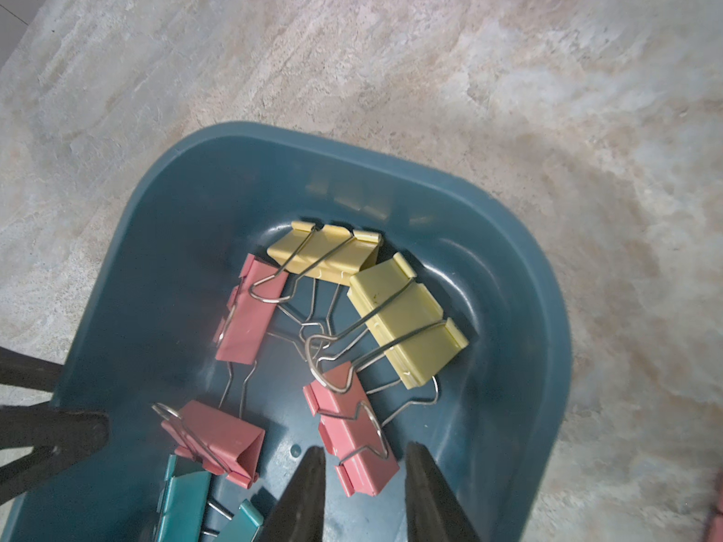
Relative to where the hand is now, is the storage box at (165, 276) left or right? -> Left.
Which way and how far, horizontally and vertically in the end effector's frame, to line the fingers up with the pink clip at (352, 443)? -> Left 1 centimetre, down 3 centimetres.
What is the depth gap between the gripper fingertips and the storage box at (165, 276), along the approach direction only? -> About 6 centimetres.
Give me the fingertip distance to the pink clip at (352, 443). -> About 4 centimetres.
